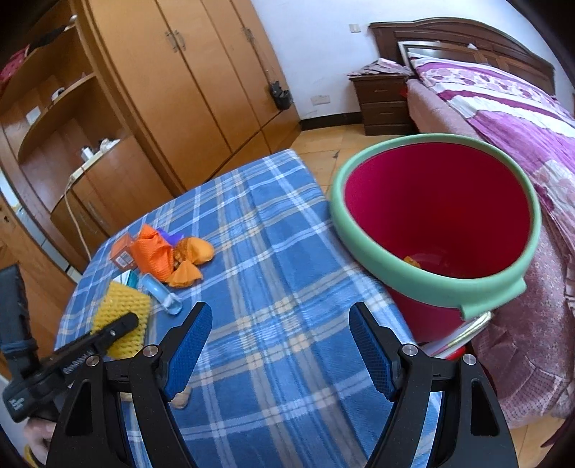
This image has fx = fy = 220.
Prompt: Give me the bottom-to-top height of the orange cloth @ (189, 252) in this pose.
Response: Its top is 2.8 centimetres up.

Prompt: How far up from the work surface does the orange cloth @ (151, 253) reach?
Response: Its top is 6.2 centimetres up.

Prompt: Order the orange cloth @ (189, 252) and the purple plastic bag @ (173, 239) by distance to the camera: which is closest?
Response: That would be the orange cloth.

